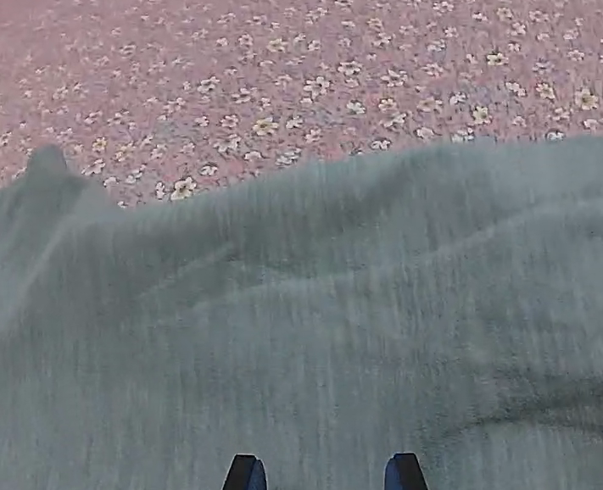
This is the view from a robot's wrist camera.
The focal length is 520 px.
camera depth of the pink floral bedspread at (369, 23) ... 25.4 centimetres.
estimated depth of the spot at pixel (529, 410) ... 11.7 centimetres.
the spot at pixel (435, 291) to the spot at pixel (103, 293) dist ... 10.9 centimetres.
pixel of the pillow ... Not visible.
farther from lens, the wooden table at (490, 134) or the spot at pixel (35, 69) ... Not in this picture.
